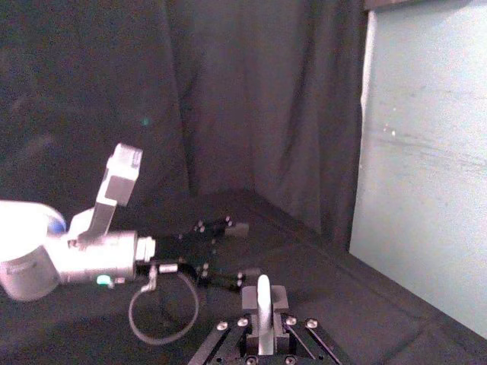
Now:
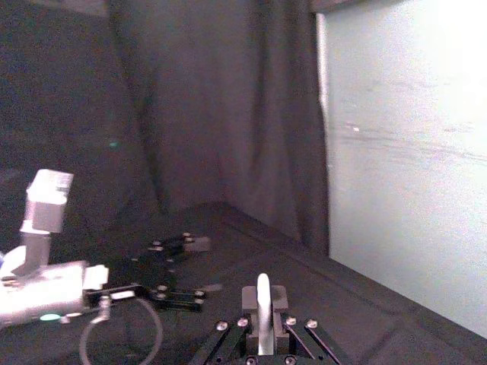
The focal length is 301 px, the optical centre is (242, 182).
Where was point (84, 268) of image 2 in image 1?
[137, 238]
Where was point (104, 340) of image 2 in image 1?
[141, 307]
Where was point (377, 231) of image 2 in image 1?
[400, 236]
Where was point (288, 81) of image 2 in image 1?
[329, 78]
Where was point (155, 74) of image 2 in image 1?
[201, 59]
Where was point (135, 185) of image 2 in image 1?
[169, 166]
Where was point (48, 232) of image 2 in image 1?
[115, 203]
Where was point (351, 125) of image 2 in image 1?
[389, 129]
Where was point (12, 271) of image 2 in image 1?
[78, 235]
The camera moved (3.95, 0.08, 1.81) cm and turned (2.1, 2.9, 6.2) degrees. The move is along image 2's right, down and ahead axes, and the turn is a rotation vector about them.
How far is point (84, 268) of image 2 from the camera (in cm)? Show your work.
In image 1: (137, 238)
Lens distortion: small
With the camera's turn undone = (137, 238) rotated by (-2.1, -2.9, -6.2) degrees = (126, 263)
Shift in x = 126 - 84 = 42 px
Pixels from centre = 126 - 242 = -116 px
Depth = (focal length × move right - pixels from centre × move ahead) / shift = (301 × 3.95 - (-116) × 1.81) / 42 = (1188.95 - (-209.96)) / 42 = 1398.91 / 42 = 33.3 cm
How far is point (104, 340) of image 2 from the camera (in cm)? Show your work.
In image 1: (141, 307)
Lens distortion: small
With the camera's turn undone = (141, 307) rotated by (-2.1, -2.9, -6.2) degrees = (137, 334)
Shift in x = 137 - 104 = 33 px
Pixels from centre = 137 - 242 = -105 px
Depth = (focal length × move right - pixels from centre × move ahead) / shift = (301 × 3.95 - (-105) × 1.81) / 33 = (1188.95 - (-190.05)) / 33 = 1379 / 33 = 41.8 cm
